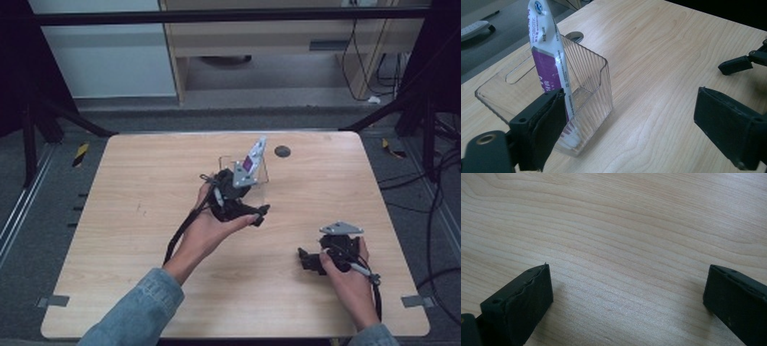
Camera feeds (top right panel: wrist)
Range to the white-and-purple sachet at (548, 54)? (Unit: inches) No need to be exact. approximately 7 inches
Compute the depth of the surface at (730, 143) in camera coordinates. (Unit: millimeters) approximately 69 millimeters
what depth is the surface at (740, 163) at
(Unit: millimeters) approximately 64 millimeters
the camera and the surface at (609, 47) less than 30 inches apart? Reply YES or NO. YES
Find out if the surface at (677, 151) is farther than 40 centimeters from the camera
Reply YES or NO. NO
